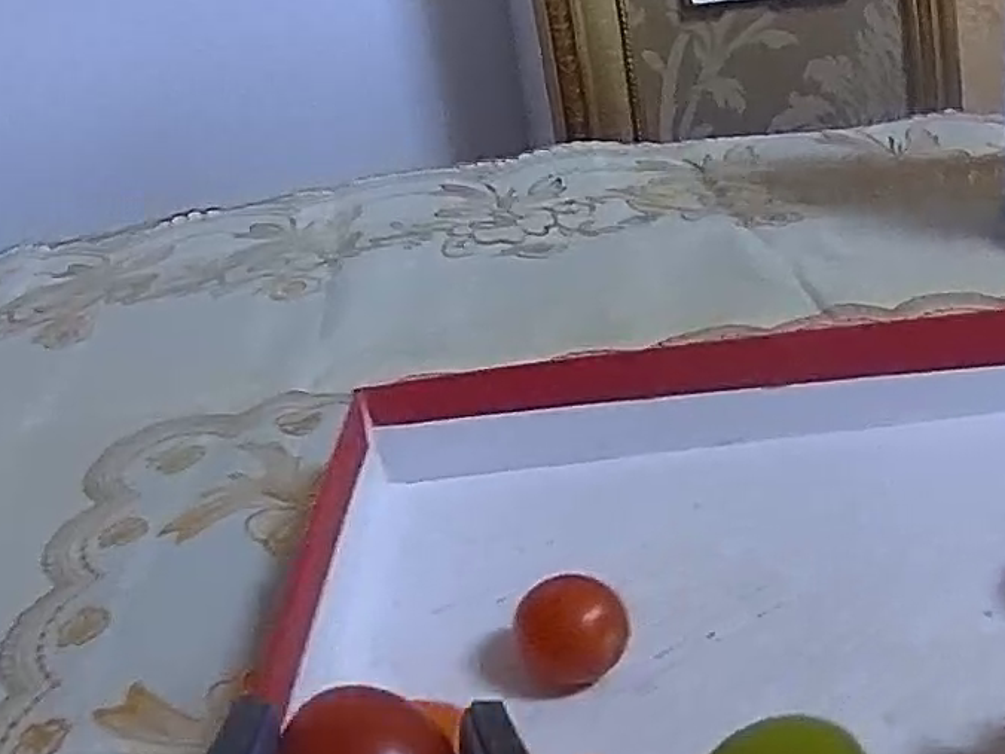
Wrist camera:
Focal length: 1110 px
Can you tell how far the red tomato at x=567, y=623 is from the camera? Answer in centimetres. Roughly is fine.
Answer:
around 25 cm
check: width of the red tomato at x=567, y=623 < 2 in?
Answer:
yes
